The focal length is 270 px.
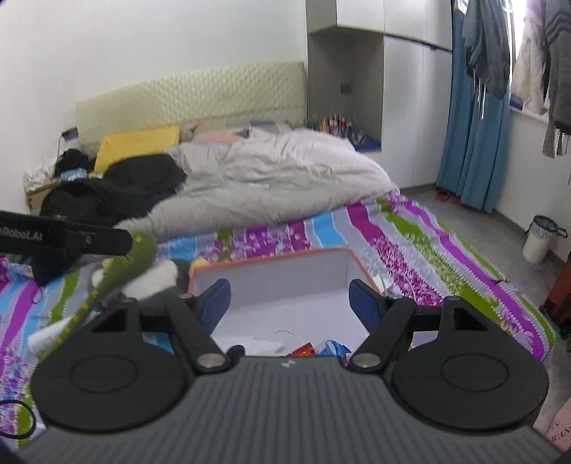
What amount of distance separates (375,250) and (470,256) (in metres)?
0.28

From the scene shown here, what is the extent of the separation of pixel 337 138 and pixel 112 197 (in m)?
1.12

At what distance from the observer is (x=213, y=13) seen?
1437 mm

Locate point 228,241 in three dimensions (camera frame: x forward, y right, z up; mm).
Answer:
(715, -169, -57)

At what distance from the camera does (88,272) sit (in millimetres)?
583

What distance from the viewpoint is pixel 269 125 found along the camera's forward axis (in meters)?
1.70

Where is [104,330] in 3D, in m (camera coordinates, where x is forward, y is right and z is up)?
(0.063, -0.058, -0.034)

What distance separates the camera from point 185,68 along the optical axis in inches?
62.57

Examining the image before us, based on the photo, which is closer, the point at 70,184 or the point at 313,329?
the point at 313,329

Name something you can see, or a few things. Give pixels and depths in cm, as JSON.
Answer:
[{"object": "whole cream headboard", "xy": [193, 96], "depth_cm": 165.9}, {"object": "yellow pillow", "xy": [139, 143], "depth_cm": 154.7}]

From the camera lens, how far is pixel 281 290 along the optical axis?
526mm

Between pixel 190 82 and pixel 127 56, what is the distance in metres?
0.58

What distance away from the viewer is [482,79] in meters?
0.86

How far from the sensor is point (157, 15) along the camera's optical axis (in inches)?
52.00

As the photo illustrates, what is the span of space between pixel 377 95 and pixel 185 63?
1408 mm

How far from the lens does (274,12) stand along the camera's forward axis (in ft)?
5.04

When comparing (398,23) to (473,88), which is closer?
(398,23)
